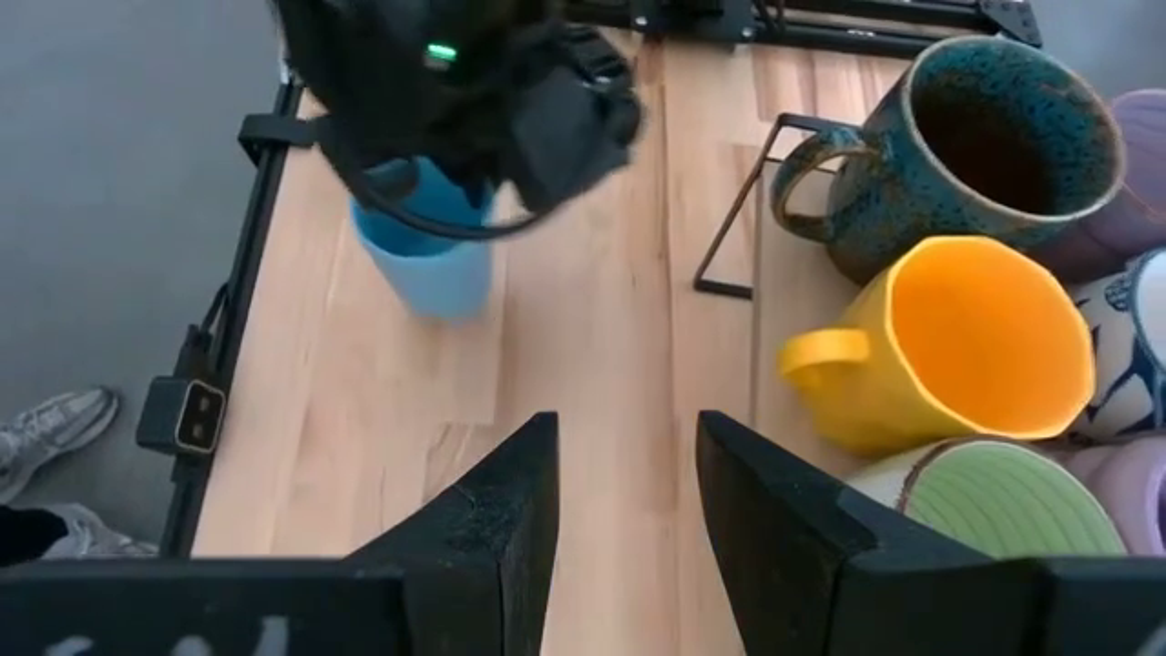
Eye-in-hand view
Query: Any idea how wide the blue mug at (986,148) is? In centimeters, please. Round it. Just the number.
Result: 8
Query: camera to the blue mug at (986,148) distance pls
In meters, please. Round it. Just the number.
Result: 0.29
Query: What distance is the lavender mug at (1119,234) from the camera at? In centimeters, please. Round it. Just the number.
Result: 26
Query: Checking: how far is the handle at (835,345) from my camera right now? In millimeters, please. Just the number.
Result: 242
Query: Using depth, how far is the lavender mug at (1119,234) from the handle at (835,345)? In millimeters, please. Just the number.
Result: 147
